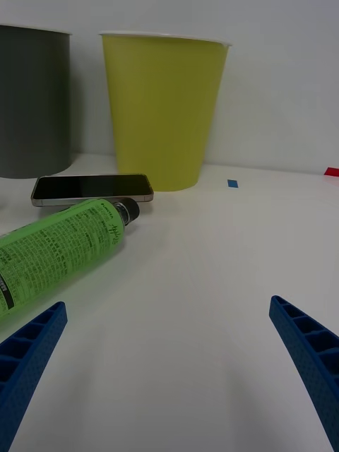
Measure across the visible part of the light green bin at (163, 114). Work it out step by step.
Physical size ≈ 17.0 cm
Edges: (110, 108), (212, 119)
Size in pixels = √((212 - 110)² + (119 - 108)²) = 103 px
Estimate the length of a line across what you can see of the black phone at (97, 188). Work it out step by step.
Physical size ≈ 16.1 cm
Edges: (32, 192), (150, 186)
Size in pixels = √((150 - 32)² + (192 - 186)²) = 118 px
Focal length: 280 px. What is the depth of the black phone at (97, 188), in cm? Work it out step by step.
Distance = focal length · physical size / size in pixels = 280 · 16.1 / 118 = 38.2 cm
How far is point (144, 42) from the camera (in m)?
0.354
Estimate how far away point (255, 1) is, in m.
0.476
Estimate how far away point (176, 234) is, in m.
0.374
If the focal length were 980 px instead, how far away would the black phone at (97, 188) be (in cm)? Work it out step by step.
Distance = focal length · physical size / size in pixels = 980 · 16.1 / 118 = 133.7 cm
